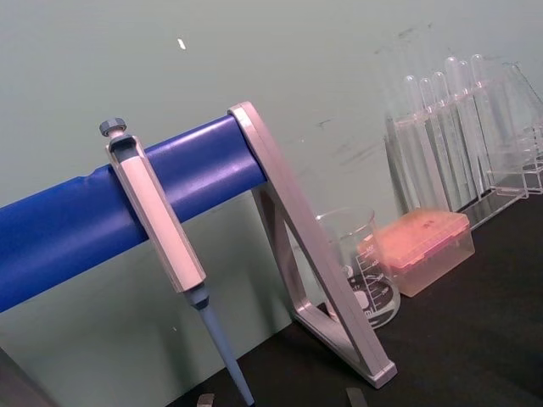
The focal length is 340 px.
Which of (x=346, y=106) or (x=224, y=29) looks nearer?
(x=224, y=29)

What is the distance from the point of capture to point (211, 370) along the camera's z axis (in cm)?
40.7

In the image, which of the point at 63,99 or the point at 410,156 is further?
the point at 410,156

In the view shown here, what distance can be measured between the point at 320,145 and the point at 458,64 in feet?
0.759

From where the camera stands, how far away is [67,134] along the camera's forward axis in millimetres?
320

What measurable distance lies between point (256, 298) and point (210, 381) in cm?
10.7

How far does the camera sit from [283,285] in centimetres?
38.9

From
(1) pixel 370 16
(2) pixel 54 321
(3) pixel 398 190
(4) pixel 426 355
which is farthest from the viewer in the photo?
(3) pixel 398 190

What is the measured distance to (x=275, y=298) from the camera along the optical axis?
422mm

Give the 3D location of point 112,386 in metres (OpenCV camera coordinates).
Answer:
(-0.181, 0.212, 0.373)

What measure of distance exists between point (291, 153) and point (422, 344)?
241mm

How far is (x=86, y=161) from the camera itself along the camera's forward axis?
0.329 metres

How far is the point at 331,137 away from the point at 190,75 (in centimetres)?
17.9

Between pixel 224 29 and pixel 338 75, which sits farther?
pixel 338 75

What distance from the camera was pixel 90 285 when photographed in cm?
35.5

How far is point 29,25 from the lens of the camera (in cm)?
29.5

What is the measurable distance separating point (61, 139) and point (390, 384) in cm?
37.7

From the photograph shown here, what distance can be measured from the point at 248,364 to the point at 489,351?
0.240 meters

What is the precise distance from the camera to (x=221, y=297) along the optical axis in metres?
0.405

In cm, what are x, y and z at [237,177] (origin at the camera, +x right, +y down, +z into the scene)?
(-2.4, -1.4, 23.0)

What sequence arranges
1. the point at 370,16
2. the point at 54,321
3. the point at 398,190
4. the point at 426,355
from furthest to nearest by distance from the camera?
the point at 398,190
the point at 370,16
the point at 54,321
the point at 426,355

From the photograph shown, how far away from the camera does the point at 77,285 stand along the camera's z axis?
1.149ft

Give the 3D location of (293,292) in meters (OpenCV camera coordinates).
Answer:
(0.024, 0.110, 0.391)
